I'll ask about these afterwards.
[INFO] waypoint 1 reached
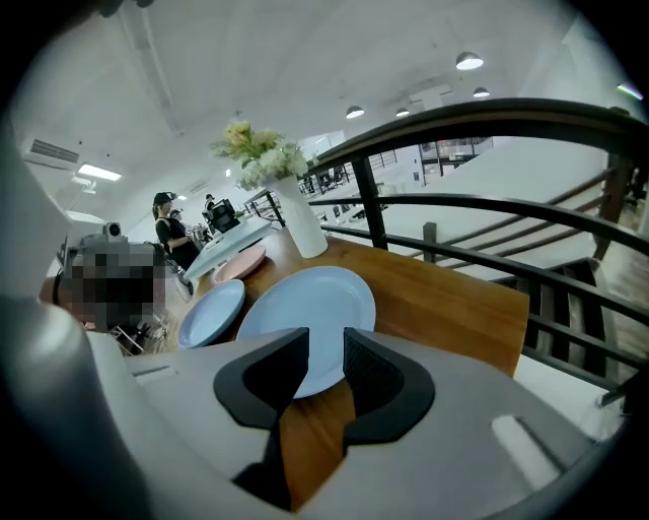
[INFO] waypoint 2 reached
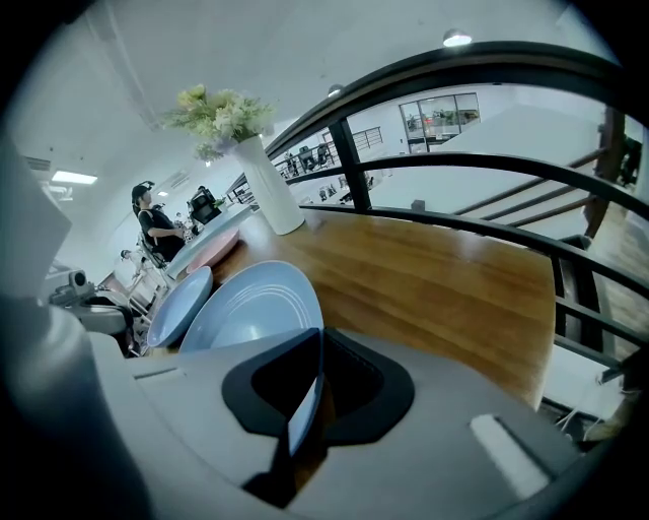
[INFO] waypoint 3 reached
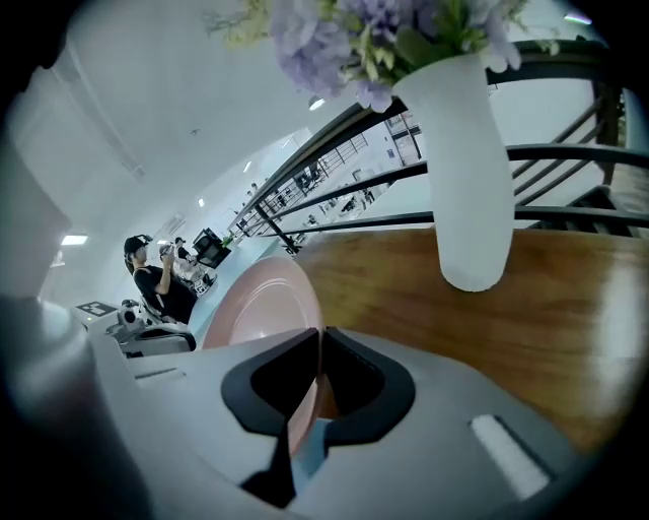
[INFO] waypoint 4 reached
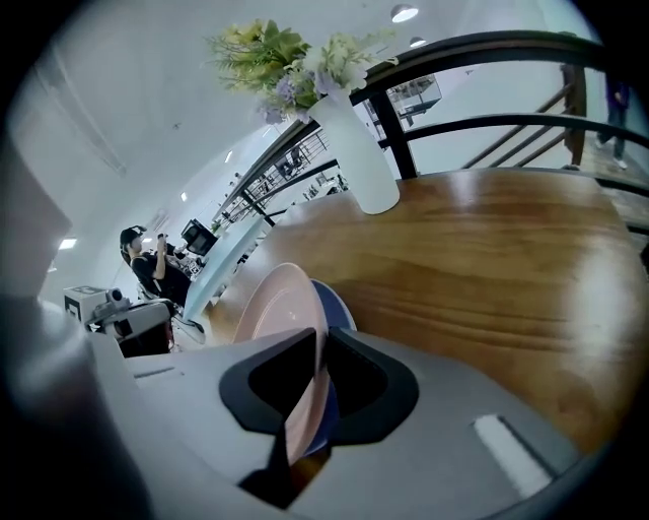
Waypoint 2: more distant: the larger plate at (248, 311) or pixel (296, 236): pixel (296, 236)
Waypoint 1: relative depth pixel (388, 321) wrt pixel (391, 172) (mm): -5773
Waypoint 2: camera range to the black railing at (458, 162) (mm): 239
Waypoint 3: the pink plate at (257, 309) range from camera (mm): 193
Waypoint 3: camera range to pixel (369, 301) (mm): 247
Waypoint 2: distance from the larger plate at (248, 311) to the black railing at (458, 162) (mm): 486
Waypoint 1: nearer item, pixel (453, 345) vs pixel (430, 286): pixel (453, 345)
